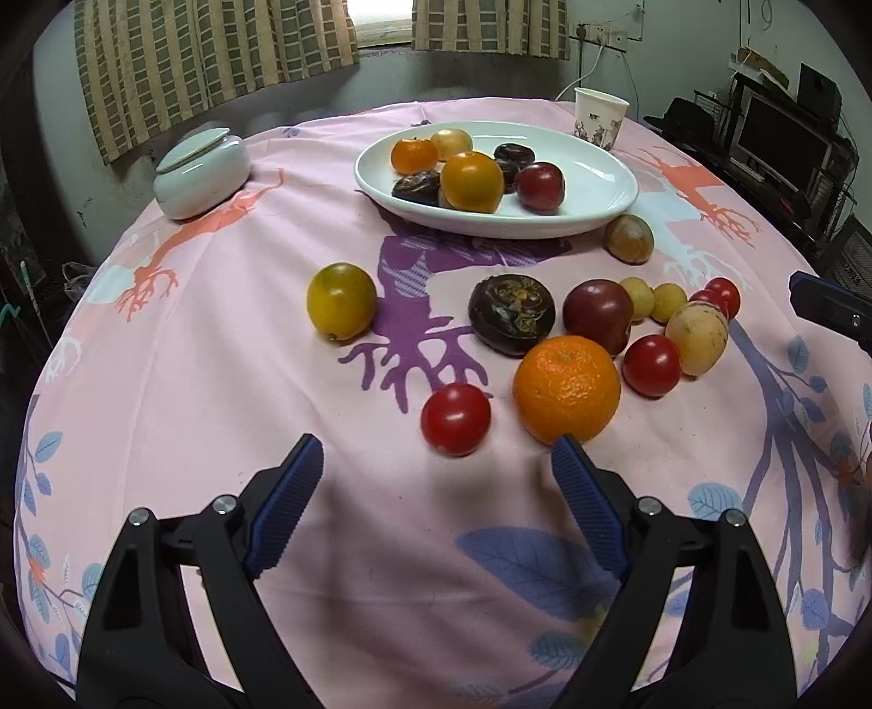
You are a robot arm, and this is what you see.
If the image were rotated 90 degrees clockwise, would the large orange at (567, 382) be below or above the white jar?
Below.
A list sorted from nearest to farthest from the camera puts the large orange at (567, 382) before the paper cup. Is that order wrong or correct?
Correct.
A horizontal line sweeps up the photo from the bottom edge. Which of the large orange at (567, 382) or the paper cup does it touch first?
The large orange.
